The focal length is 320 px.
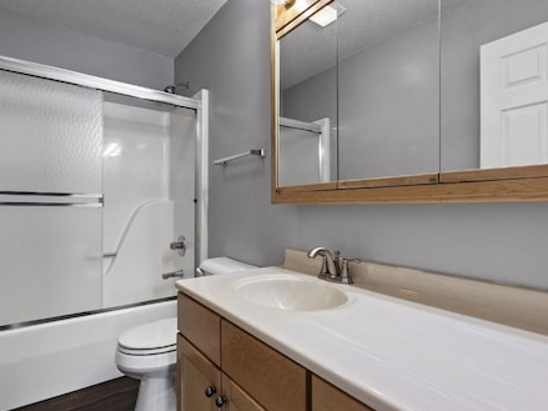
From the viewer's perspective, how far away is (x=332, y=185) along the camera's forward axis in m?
1.24

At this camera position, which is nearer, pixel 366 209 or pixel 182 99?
pixel 366 209

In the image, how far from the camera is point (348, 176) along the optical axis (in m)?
1.20

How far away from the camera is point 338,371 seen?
55cm

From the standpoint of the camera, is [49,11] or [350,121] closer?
[350,121]

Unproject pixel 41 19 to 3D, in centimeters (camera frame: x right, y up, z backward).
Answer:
(-168, 135, -239)

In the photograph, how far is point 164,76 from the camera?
2928 mm

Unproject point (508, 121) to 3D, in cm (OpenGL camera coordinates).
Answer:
(60, 21, -78)

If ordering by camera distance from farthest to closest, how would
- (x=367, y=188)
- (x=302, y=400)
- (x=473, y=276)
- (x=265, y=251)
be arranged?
(x=265, y=251), (x=367, y=188), (x=473, y=276), (x=302, y=400)

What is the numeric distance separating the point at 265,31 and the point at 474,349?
173 cm

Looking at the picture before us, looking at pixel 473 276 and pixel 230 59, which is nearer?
pixel 473 276

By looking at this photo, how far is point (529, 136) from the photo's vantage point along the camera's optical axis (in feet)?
2.41

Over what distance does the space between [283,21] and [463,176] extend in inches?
44.9

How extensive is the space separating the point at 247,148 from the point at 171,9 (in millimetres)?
1199

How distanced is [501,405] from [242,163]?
1.63 metres

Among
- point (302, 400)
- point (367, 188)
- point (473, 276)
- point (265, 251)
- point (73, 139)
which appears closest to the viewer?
point (302, 400)

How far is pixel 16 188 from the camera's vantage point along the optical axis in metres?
1.91

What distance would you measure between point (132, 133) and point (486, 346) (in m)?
2.78

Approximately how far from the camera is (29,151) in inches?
76.9

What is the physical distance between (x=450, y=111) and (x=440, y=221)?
0.32 meters

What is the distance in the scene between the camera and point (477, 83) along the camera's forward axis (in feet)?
2.80

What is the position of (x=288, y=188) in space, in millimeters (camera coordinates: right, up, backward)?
(73, 79, -1448)

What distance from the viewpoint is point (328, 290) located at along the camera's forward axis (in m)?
1.12
